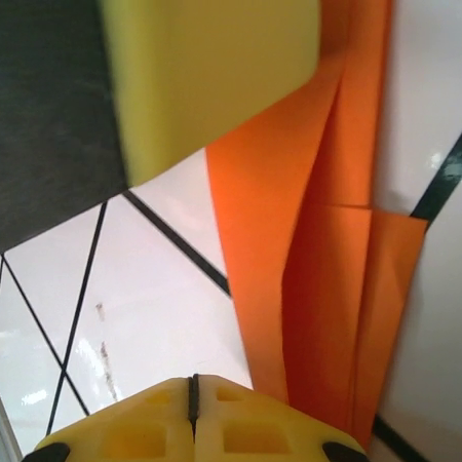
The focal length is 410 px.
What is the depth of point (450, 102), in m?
0.067
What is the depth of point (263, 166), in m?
0.091
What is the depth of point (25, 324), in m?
0.234
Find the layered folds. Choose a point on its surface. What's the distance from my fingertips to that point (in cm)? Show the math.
Where the fingertips would meet: pixel (194, 400), depth ≈ 9.3 cm
Layered folds: pixel (319, 267), depth ≈ 8.6 cm
Ahead = object depth - fingertip depth = 8.6 - 9.3 = -0.7 cm
Right of the fingertips ≈ 2.6 cm
Down from the fingertips ≈ -3.1 cm
Straight-line distance = √(ahead² + right² + down²) = √((-0.7)² + 2.6² + (-3.1)²) = 4.1 cm
